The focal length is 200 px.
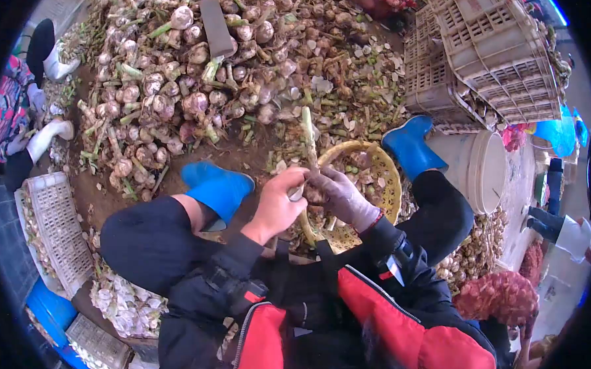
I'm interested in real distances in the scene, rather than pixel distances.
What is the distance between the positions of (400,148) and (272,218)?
0.501 meters

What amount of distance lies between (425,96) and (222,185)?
69.0 cm

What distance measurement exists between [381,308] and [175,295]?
29.2cm

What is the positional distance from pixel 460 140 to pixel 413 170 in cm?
25.5

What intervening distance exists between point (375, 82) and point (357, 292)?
2.240 ft

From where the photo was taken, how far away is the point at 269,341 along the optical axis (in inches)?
6.20

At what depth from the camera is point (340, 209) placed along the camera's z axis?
338mm

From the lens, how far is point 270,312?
202mm

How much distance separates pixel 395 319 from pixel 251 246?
227 mm

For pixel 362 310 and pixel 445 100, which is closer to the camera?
pixel 362 310

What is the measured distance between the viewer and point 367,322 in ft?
0.653

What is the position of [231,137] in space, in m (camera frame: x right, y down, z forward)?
(-0.197, -0.144, 0.588)

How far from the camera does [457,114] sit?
518mm

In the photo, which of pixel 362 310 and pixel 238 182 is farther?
pixel 238 182

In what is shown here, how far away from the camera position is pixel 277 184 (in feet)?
1.002

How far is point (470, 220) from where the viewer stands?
32.5 centimetres

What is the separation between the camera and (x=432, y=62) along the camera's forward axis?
480 mm

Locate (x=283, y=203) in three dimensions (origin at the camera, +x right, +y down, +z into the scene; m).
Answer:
(-0.018, 0.028, 0.303)

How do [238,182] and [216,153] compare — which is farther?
[216,153]

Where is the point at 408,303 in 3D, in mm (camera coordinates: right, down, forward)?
(181, 194, 247)

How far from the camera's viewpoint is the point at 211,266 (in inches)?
10.65
